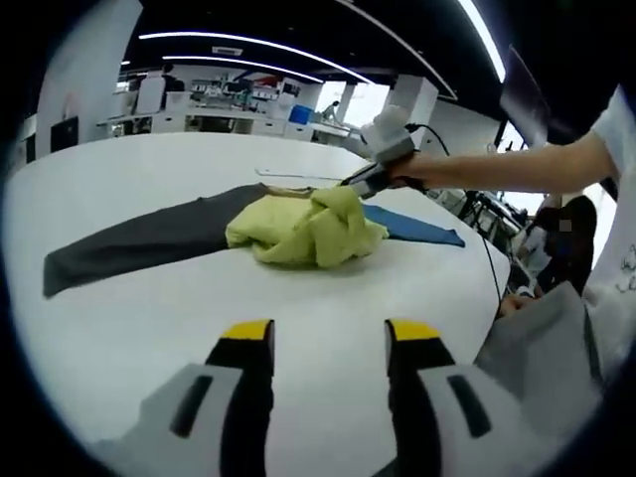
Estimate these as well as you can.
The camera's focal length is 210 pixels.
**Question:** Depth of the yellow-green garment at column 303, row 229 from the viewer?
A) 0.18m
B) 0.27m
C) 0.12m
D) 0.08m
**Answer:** B

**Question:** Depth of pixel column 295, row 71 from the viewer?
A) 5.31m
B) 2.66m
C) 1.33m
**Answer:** A

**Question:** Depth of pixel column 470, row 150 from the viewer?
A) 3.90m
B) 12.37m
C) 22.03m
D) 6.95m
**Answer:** A

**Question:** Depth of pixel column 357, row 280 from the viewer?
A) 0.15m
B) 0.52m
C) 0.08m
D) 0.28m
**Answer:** D

